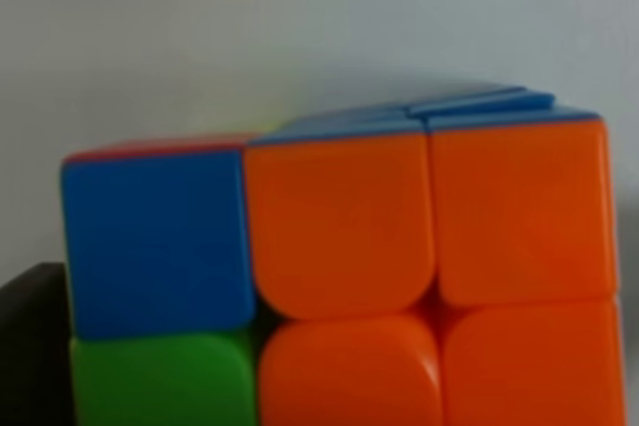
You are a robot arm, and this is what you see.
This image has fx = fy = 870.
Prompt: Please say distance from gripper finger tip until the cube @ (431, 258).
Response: about 34 mm

